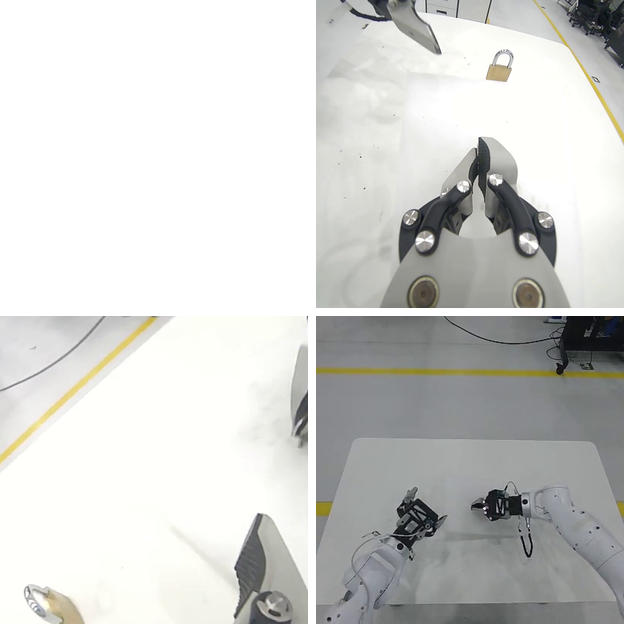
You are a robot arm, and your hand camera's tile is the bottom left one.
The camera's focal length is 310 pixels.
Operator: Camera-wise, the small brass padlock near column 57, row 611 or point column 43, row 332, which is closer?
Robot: The small brass padlock near column 57, row 611.
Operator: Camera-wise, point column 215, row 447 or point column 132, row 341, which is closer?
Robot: Point column 215, row 447.
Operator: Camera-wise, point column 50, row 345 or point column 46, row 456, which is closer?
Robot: Point column 46, row 456.
